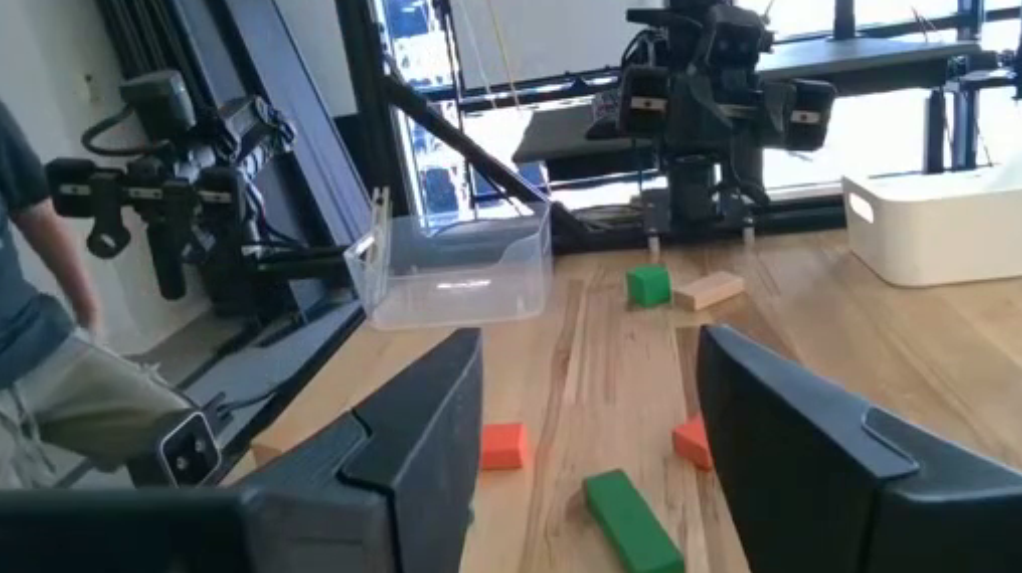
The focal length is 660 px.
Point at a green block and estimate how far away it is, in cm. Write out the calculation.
Position in the image: (624, 513)
Edge pixels: (611, 542), (655, 518)
Size in pixels = √((655 − 611)² + (542 − 518)²) = 50 px
Real size ≈ 2.6 cm
Depth = focal length × real size ÷ size in pixels = 660 × 2.6 ÷ 50 = 34.3 cm
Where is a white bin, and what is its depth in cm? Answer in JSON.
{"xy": [1012, 220], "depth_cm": 54.6}
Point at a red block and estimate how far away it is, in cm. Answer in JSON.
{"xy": [503, 437], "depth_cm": 42.1}
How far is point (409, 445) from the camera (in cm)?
6.7
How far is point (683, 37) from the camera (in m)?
0.623
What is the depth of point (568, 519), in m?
0.363
